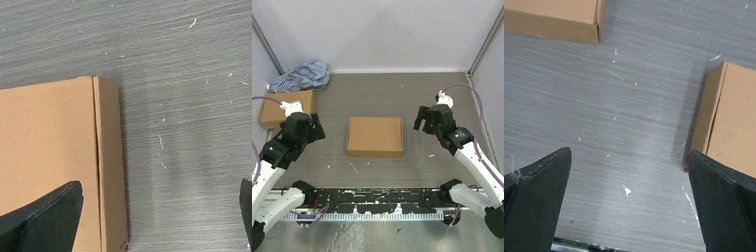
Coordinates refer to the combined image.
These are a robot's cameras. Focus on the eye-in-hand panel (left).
(1) The box at (63,170) sideways from the fingers: how far?
a. right: 95 millimetres
b. left: 95 millimetres
Solution: b
(2) Looking down the gripper's axis, how far ahead of the tips is the box at (63,170)?
a. 29 millimetres
b. 50 millimetres
c. 86 millimetres
d. 149 millimetres
Solution: c
